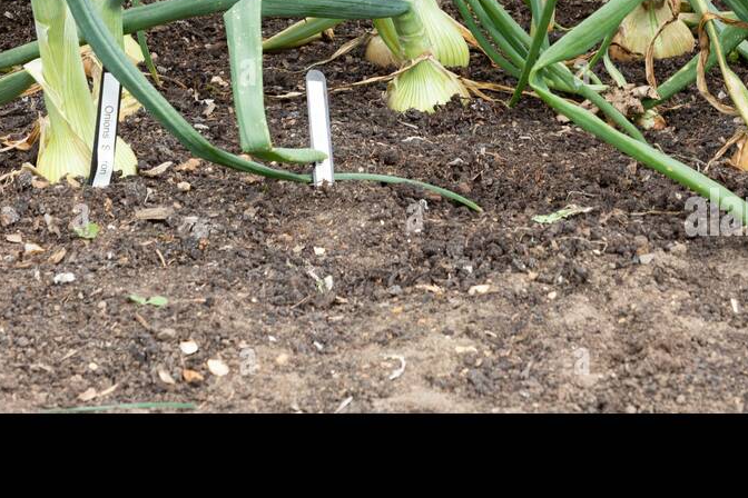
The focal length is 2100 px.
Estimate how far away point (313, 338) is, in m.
1.66
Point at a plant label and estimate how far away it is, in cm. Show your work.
Position in the image: (320, 128)
Edge pixels: (315, 70), (324, 183)
Size in pixels = sqrt((324 - 315)**2 + (183 - 70)**2) = 113 px
Physical size ~ 10.1 cm
Depth = focal length * physical size / size in pixels = 2100 * 10.1 / 113 = 187.7 cm
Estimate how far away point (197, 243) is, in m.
1.79
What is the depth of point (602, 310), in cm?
168.0
